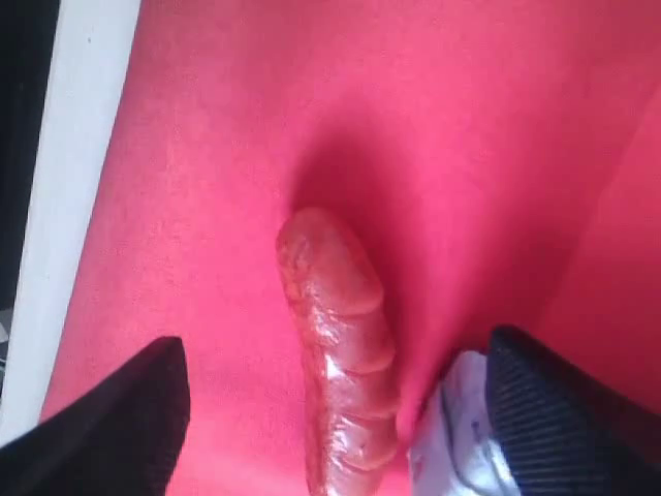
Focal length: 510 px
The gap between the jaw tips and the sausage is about eighteen millimetres.
